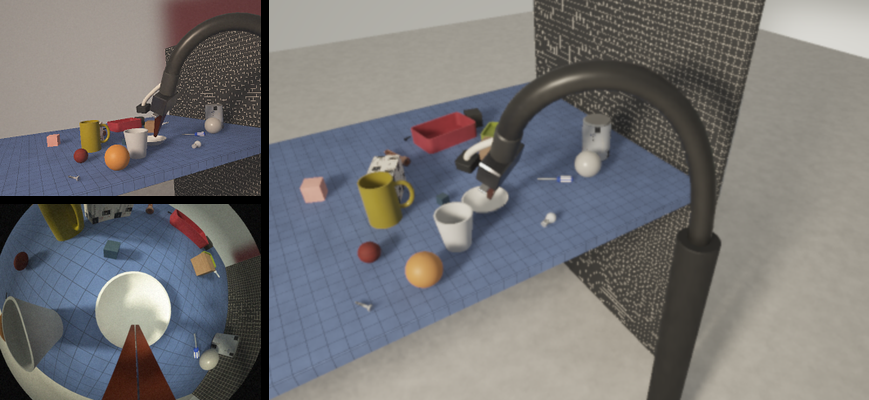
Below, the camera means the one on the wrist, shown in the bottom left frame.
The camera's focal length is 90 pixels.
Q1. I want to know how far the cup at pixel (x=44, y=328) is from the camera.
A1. 5.2 centimetres

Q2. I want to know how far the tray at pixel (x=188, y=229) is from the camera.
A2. 16.1 centimetres

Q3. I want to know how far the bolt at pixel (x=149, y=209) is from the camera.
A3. 14.2 centimetres

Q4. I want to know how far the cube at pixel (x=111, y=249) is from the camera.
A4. 10.5 centimetres

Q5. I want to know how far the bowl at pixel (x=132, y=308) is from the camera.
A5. 12.4 centimetres

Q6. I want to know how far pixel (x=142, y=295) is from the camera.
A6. 12.8 centimetres

